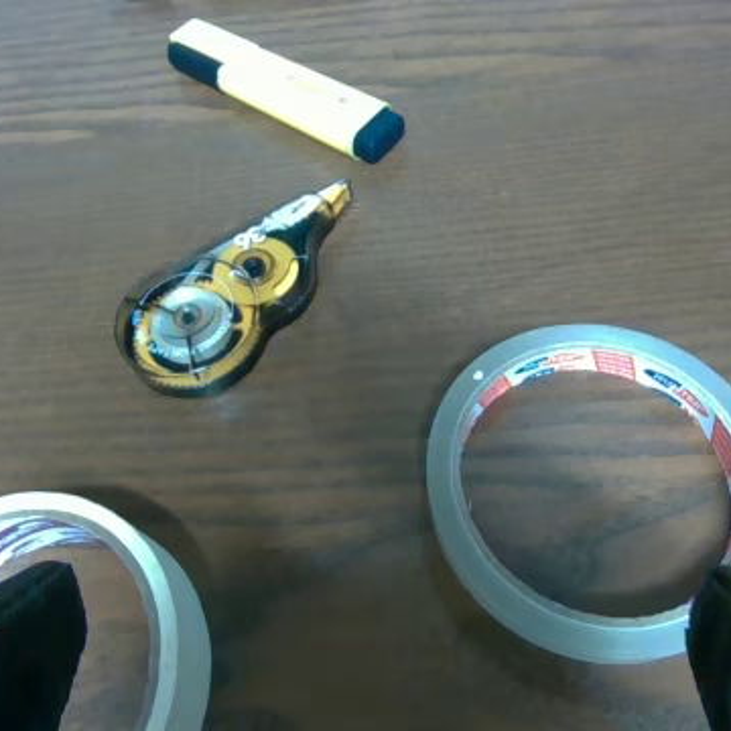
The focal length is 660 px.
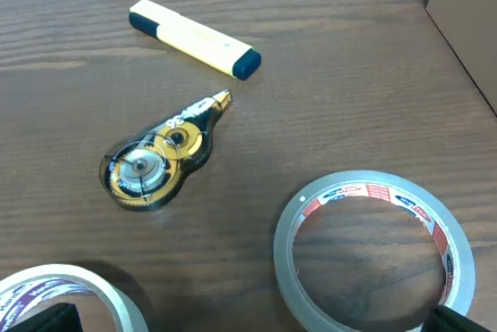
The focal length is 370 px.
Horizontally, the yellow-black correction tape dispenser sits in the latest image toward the left.
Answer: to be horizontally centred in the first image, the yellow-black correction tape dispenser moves right.
